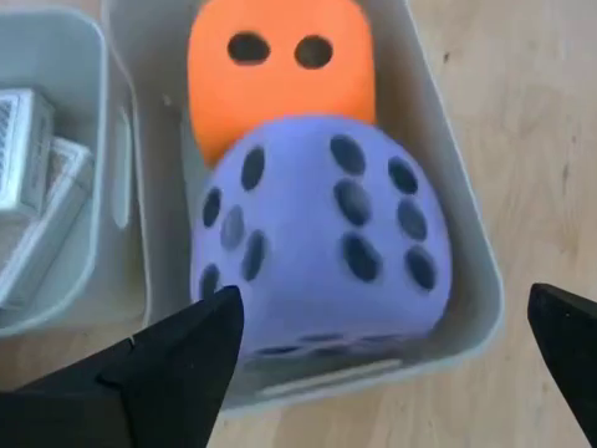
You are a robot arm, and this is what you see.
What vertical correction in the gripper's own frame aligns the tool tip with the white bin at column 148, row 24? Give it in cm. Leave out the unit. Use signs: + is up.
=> 8
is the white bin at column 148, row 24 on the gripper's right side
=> No.
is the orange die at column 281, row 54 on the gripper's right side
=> No.
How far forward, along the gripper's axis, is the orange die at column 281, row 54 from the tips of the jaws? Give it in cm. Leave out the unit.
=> 9
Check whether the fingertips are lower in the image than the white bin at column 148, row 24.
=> Yes.
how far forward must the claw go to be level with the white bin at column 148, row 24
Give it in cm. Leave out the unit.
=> 11
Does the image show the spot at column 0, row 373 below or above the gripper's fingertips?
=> Below.
